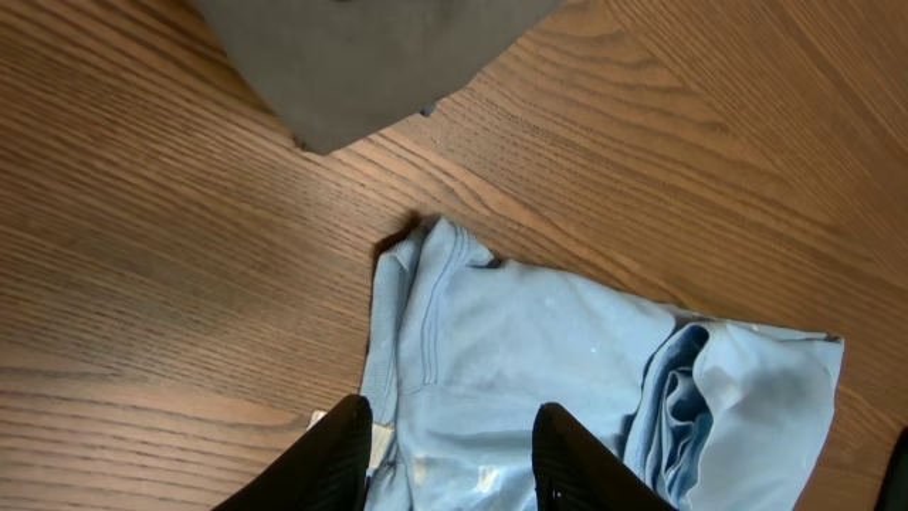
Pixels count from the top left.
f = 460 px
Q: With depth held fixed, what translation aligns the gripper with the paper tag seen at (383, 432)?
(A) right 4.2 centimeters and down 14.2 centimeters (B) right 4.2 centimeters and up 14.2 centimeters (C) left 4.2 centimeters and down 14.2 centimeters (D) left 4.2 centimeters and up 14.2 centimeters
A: C
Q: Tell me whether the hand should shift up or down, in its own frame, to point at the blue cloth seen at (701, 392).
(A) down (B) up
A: A
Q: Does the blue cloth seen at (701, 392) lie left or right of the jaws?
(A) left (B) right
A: B
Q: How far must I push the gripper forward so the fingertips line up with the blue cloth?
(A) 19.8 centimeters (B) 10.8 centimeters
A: A
